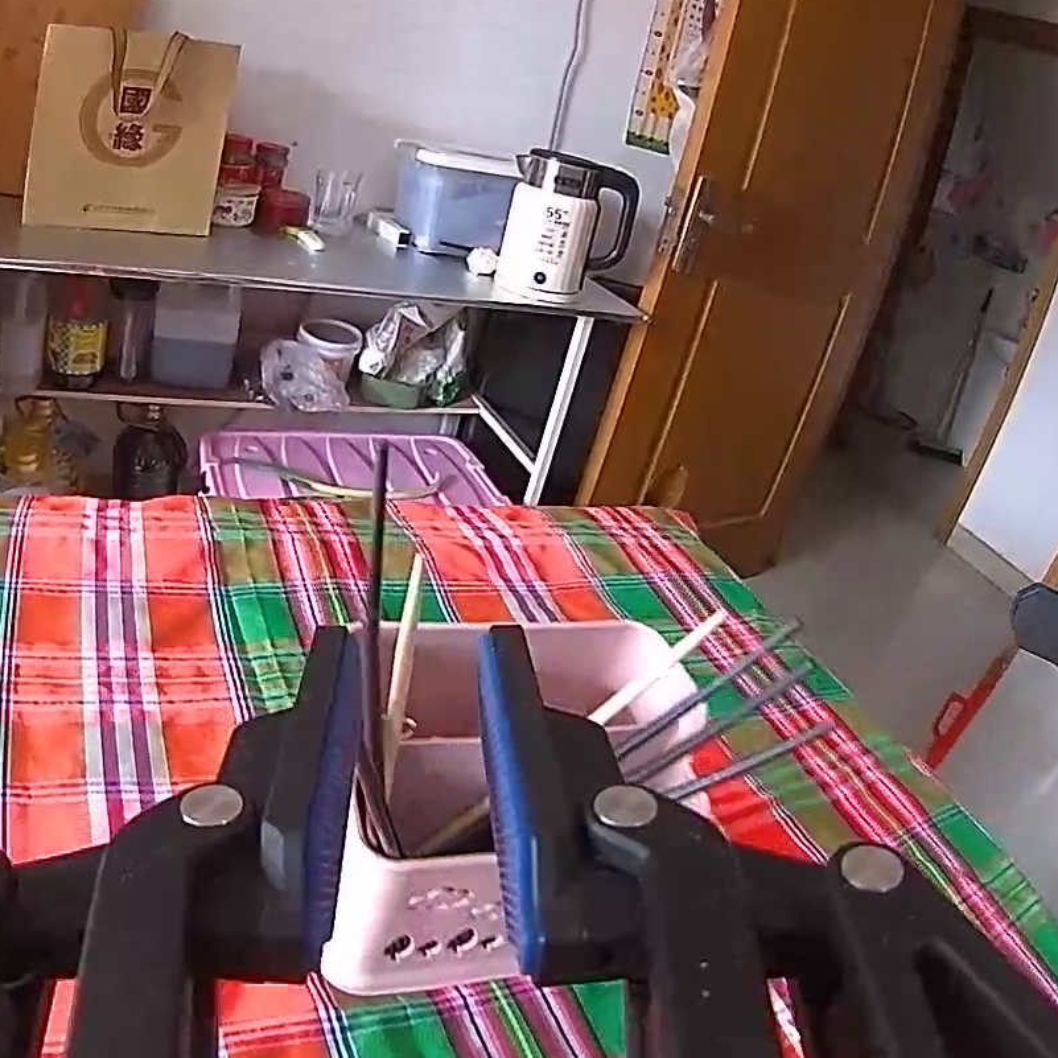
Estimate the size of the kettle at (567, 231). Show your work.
True span ≈ 23.6 cm
Opposite edges: (553, 297), (583, 158)
Span in the image = √((583 − 553)² + (297 − 158)²) = 142 px
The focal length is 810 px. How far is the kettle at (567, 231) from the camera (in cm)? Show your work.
Depth = focal length × true span ÷ span in the image = 810 × 23.6 ÷ 142 = 134.6 cm
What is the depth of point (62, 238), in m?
1.112
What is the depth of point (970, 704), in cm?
128.4
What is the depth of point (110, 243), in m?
1.138
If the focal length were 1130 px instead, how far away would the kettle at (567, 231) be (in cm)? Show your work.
Depth = focal length × true span ÷ span in the image = 1130 × 23.6 ÷ 142 = 187.8 cm
